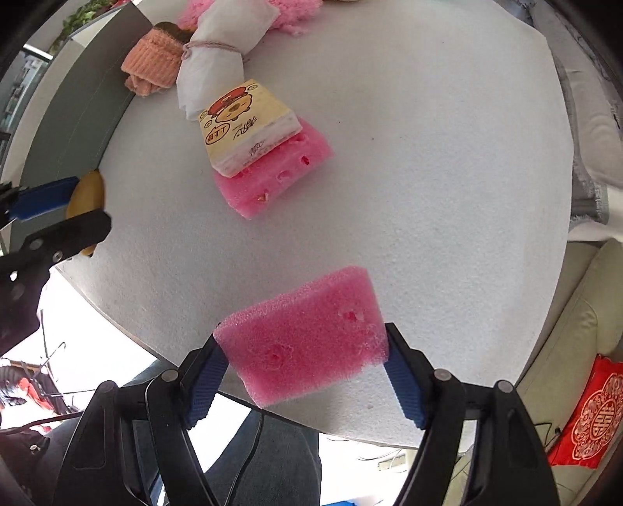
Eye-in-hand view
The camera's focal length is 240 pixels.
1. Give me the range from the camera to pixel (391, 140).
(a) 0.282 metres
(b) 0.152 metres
(b) 0.152 metres
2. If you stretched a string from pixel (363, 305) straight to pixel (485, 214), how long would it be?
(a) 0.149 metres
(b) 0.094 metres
(a) 0.149 metres
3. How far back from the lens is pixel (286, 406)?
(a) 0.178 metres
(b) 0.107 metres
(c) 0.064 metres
(a) 0.178 metres
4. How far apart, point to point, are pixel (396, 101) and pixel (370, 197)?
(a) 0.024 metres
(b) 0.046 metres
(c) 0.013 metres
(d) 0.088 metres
(d) 0.088 metres
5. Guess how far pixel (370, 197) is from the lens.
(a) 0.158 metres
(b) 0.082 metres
(a) 0.158 metres
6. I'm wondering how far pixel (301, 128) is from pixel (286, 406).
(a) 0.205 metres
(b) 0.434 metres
(a) 0.205 metres
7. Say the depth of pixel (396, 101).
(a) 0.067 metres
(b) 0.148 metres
(b) 0.148 metres
